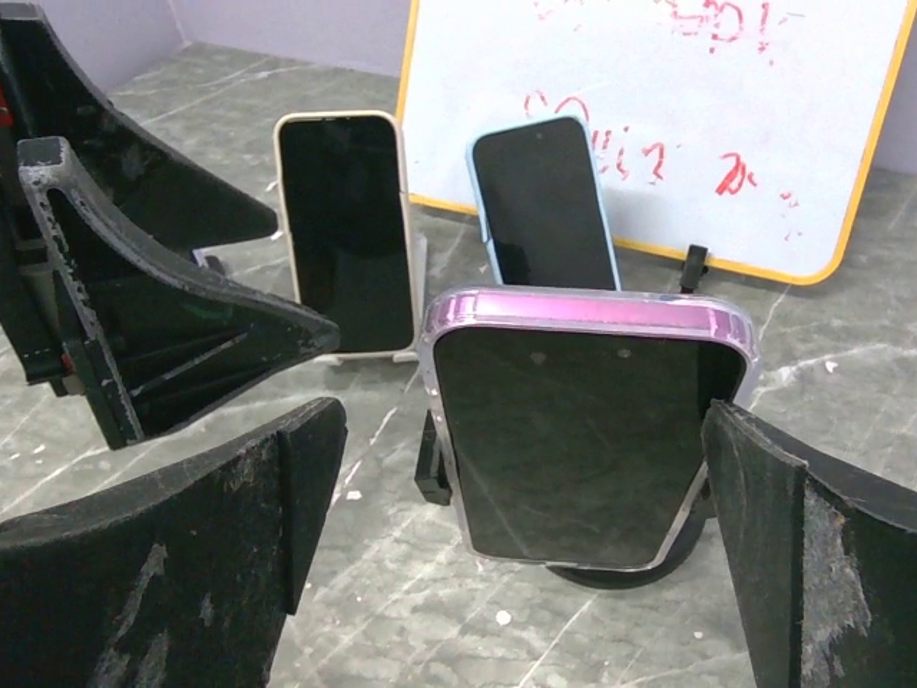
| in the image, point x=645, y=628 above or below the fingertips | below |
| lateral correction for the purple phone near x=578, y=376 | right |
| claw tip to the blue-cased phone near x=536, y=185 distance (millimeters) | 246 |
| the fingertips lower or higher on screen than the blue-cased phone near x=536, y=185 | lower |
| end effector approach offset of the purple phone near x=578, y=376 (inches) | 0.3 |
